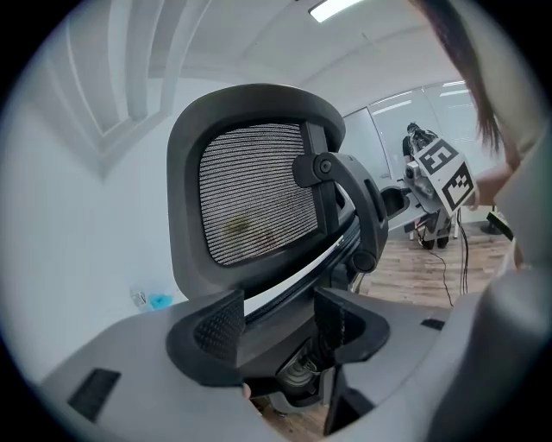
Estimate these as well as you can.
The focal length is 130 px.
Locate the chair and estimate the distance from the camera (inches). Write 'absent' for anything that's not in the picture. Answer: (260, 194), 4 in
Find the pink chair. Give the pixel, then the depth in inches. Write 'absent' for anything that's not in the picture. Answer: absent
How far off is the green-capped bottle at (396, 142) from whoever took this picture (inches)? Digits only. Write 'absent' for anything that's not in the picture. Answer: absent
